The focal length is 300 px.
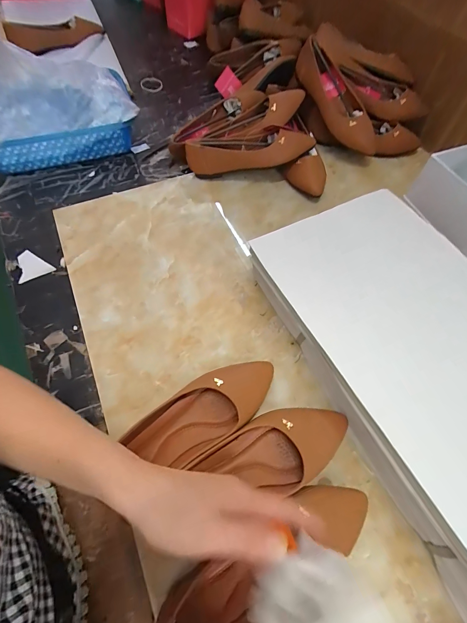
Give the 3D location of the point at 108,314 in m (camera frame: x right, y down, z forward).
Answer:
(-0.193, 0.004, 0.462)

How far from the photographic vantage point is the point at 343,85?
0.623 meters

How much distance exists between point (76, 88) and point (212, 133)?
271 millimetres

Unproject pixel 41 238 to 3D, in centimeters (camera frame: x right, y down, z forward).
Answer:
(-34.6, -13.1, 53.8)

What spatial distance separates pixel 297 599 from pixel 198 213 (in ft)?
1.789

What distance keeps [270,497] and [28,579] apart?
0.202 meters

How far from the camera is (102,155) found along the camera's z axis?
0.648 m

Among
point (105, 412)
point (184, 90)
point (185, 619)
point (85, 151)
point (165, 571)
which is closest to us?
point (185, 619)

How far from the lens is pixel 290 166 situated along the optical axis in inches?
23.15

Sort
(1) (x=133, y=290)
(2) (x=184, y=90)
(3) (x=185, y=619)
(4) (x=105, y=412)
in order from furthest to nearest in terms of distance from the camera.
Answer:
(2) (x=184, y=90) > (1) (x=133, y=290) > (4) (x=105, y=412) > (3) (x=185, y=619)

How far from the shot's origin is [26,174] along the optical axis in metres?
0.619

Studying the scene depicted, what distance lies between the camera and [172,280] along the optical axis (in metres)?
0.497

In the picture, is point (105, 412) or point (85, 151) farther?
point (85, 151)

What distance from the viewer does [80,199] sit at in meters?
0.577

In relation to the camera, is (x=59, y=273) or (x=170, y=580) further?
(x=59, y=273)

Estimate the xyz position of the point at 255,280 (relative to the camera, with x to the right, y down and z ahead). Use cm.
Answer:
(3.6, -5.1, 49.8)

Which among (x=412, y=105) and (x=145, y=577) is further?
(x=412, y=105)

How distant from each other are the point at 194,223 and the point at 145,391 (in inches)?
12.59

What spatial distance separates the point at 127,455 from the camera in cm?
25.9

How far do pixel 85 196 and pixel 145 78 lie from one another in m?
0.507

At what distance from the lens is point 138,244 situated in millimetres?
531

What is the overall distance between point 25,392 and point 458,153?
0.713 metres

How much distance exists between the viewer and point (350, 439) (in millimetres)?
386
